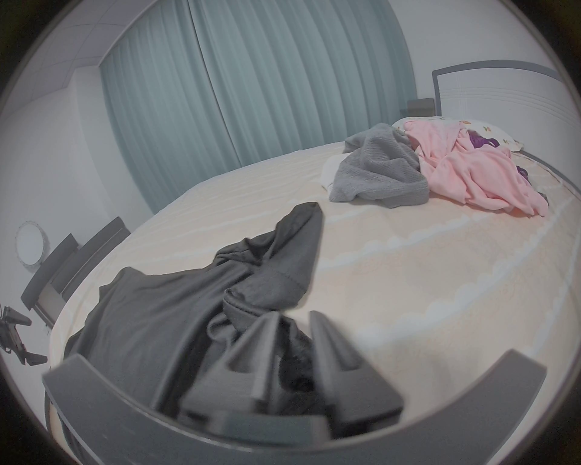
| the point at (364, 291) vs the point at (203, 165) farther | point at (203, 165) |
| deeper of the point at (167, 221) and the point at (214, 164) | point at (214, 164) |
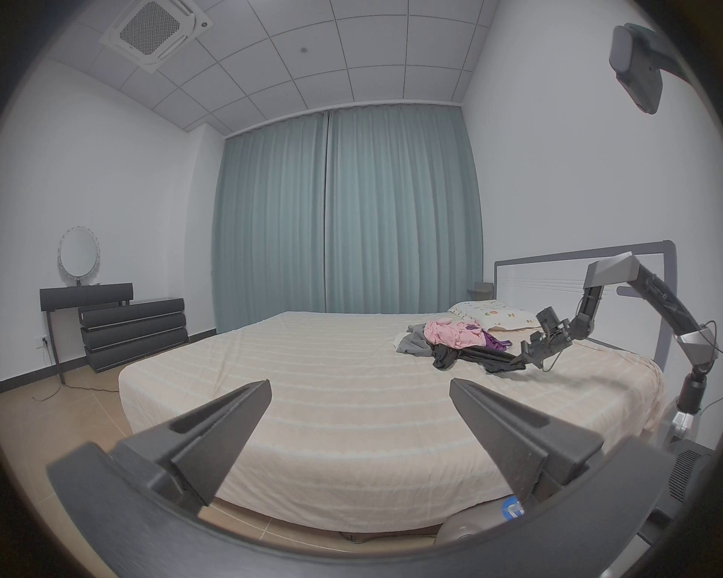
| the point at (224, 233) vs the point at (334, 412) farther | point at (224, 233) |
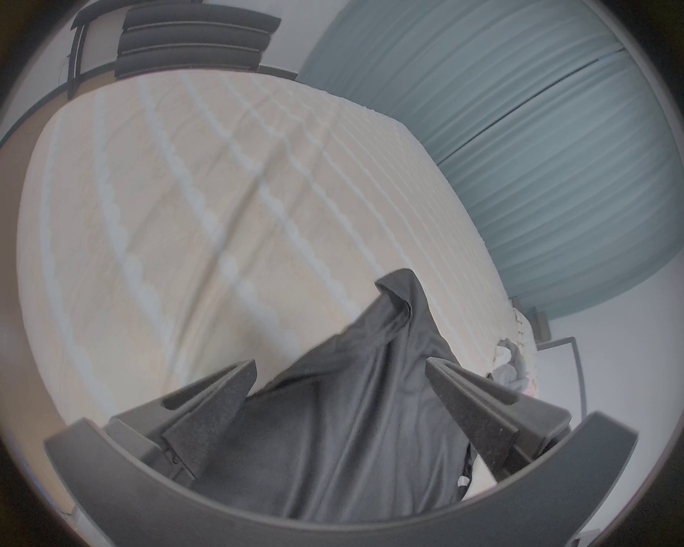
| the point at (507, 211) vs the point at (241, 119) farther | point at (507, 211) |
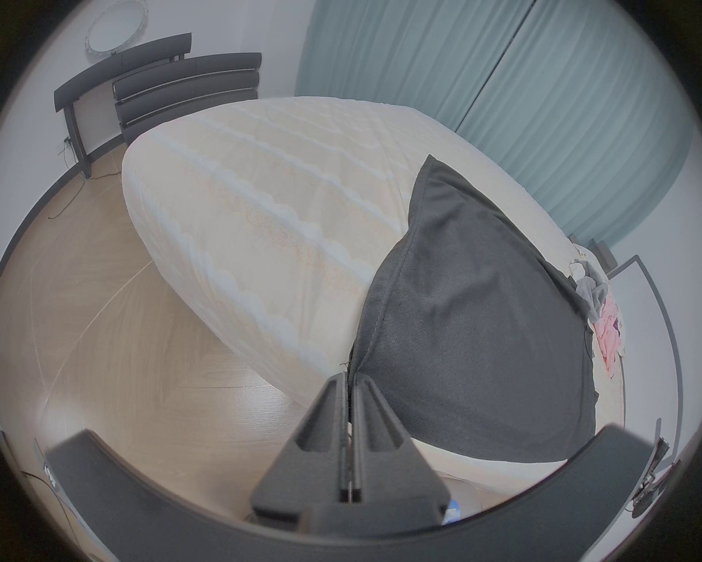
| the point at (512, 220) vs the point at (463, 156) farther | point at (463, 156) |
